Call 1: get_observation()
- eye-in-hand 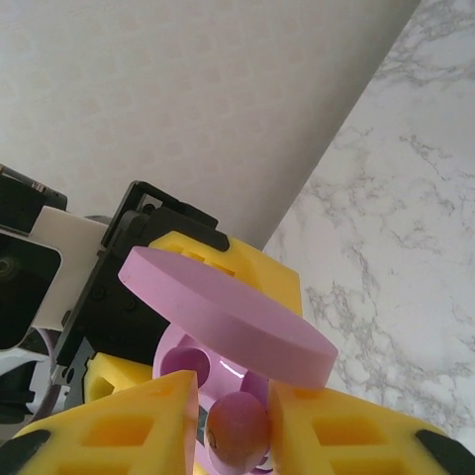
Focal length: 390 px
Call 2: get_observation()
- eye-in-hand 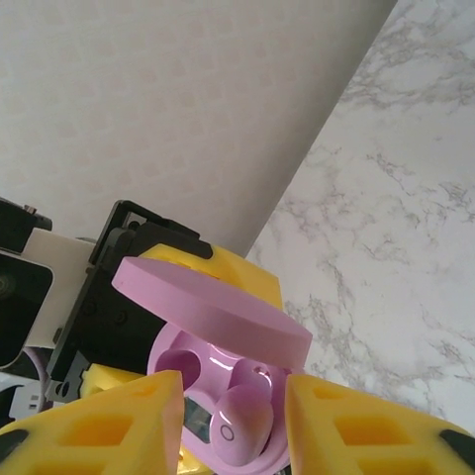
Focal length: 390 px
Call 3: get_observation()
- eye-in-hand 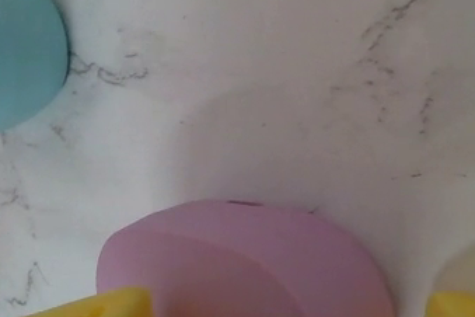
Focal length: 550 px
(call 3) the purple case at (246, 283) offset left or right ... left by 0.007 metres
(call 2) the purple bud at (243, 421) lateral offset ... right by 0.002 metres
